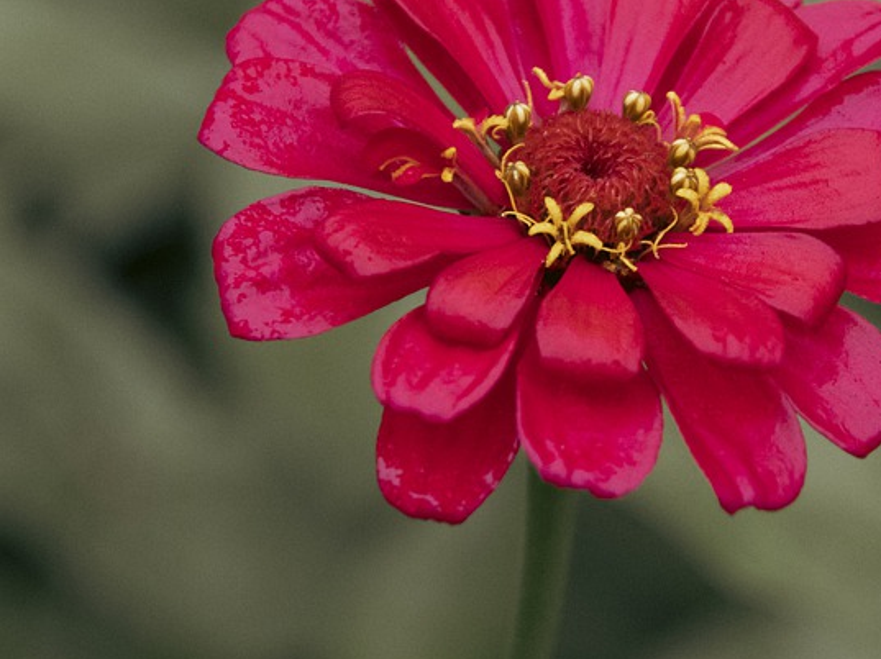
[request] Find the true width of the dark red flower center at pixel x=599, y=172. (in cm) Just the number.
[reply] 1.3
[request] How long is it, the ring of yellow florets (cm)? Just the number.
[reply] 2.3
[request] How far are the magenta petal at pixel x=729, y=422 and the petal at pixel x=301, y=131 from each other (cm)? Just the number.
[reply] 4.0
